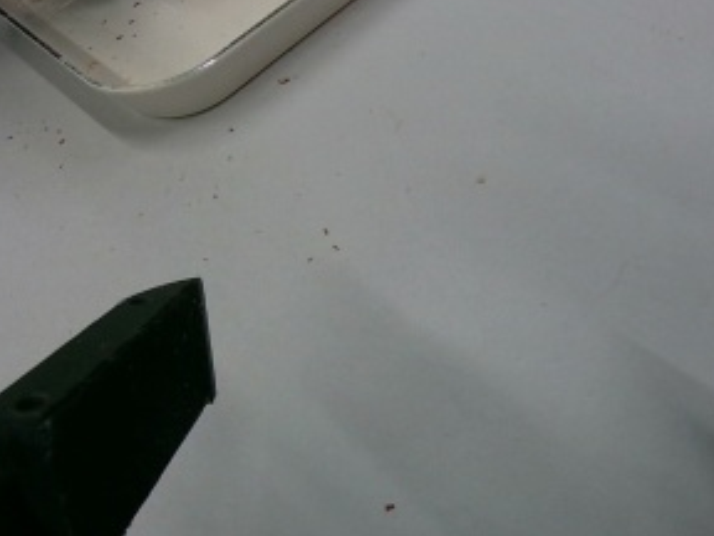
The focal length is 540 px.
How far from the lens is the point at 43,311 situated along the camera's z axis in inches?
6.06

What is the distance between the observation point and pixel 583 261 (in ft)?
0.41

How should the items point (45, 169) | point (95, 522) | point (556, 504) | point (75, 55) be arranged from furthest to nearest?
point (75, 55), point (45, 169), point (556, 504), point (95, 522)

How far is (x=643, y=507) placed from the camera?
0.314 ft

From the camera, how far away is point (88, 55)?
209mm

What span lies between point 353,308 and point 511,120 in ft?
0.24

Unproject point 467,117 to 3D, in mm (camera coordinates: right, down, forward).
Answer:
(33, -44, 155)

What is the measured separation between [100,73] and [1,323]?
0.317ft

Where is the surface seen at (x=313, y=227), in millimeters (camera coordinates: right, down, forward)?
(-11, -11, 148)

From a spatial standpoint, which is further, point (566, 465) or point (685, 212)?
point (685, 212)

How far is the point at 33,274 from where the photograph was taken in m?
0.16

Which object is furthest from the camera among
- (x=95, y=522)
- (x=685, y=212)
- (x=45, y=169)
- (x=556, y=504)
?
(x=45, y=169)

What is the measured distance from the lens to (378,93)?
169 mm

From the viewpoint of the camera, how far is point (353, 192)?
15.1 cm

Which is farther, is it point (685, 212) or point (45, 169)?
point (45, 169)

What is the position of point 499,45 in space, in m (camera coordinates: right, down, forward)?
(0.046, -0.072, 0.168)

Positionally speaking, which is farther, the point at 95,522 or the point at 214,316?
the point at 214,316

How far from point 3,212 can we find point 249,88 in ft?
0.28

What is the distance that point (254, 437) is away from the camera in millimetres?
121

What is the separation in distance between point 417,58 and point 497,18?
3.1 cm

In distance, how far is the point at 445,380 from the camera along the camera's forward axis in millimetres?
117

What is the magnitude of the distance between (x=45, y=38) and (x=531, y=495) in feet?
0.78

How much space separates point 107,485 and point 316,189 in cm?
9.9
